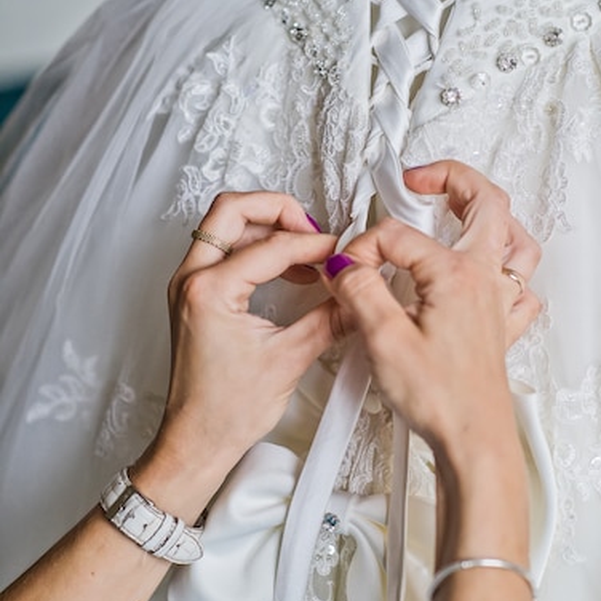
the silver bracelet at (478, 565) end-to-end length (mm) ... 51
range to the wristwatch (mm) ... 931
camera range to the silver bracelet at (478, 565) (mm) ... 807
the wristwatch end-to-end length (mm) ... 72
